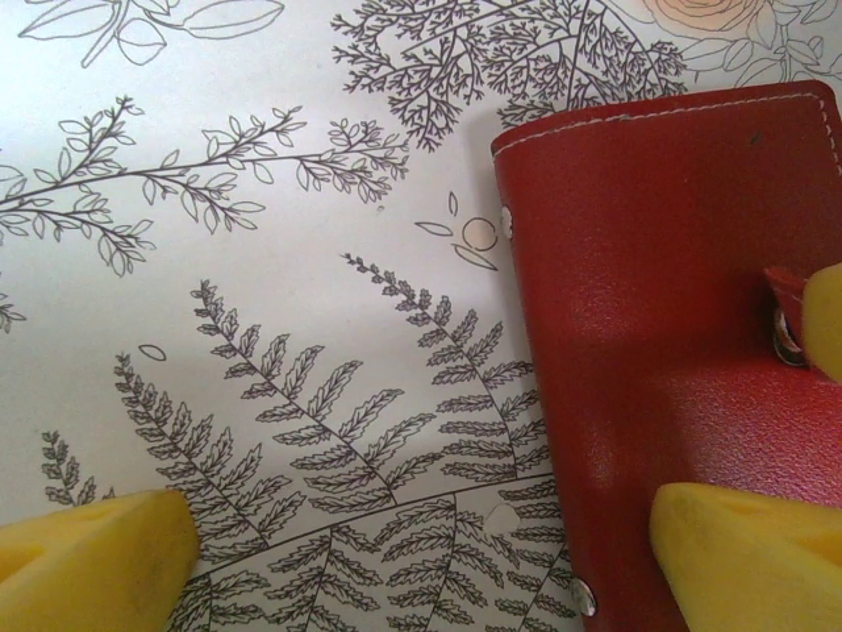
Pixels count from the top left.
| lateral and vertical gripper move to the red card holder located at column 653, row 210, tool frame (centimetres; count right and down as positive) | 4.0, -4.8 |
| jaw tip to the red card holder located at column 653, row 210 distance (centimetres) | 6.7 |
